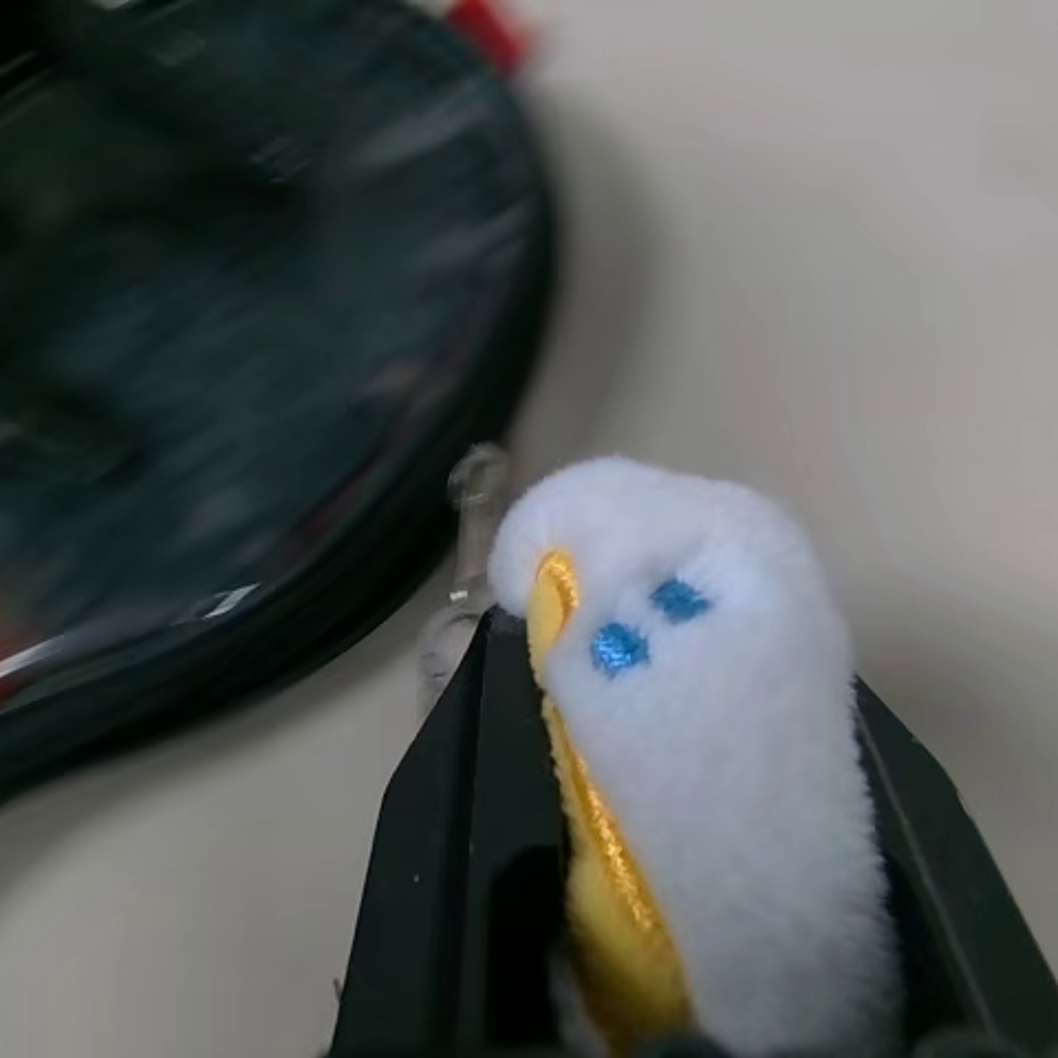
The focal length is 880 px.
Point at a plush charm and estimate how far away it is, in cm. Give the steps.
Position in the image: (686, 633)
Edges: (561, 784), (853, 739)
Span in pixels = √((853 − 561)² + (784 − 739)²) = 295 px
Real span ≈ 2.3 cm
Depth = focal length × real span / span in pixels = 880 × 2.3 / 295 = 6.9 cm
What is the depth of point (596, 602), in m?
0.072
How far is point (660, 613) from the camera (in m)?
0.068
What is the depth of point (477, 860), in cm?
6.1
